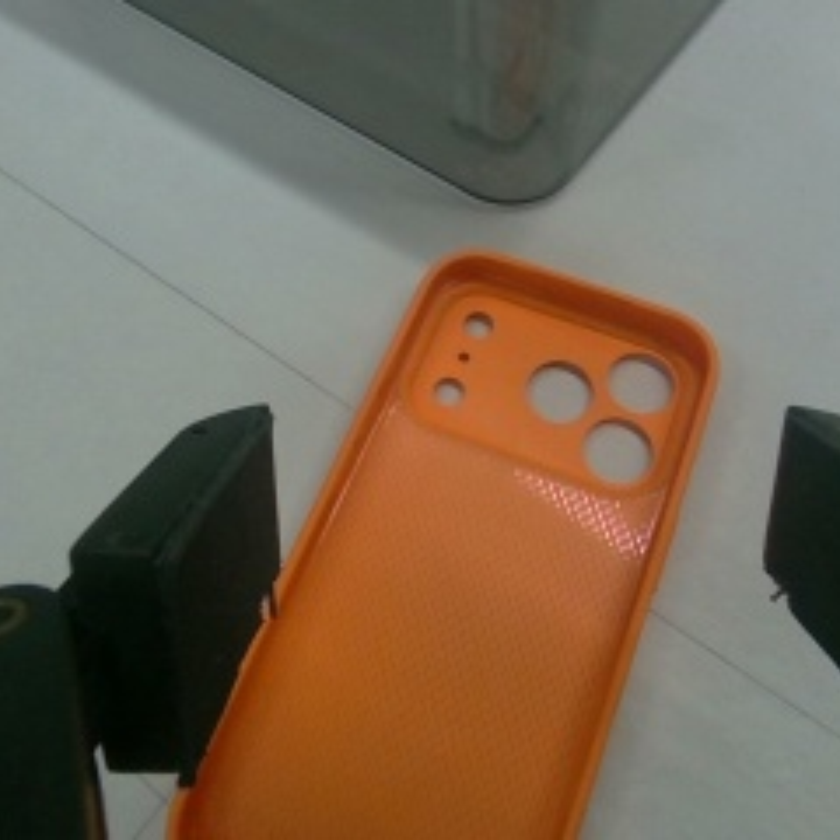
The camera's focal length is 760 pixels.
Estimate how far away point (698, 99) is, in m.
0.23
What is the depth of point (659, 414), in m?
0.19
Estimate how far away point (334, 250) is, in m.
0.21
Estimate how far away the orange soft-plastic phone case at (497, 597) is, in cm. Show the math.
True size ≈ 7.7 cm
Endpoints: (303, 535), (636, 642)
Apparent size = √((636 − 303)² + (642 − 535)²) = 350 px
Distance from the camera = focal length × true size ÷ apparent size = 760 × 7.7 ÷ 350 = 16.7 cm
